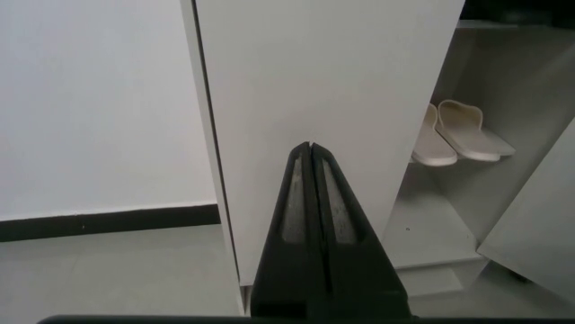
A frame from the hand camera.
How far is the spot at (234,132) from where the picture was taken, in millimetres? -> 327 millimetres
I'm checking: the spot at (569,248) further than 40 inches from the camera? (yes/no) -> No
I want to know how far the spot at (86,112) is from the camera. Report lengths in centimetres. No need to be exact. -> 56 centimetres
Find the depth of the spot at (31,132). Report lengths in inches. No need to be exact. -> 22 inches
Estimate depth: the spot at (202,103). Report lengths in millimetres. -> 298 millimetres
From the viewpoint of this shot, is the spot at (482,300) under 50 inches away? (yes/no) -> Yes
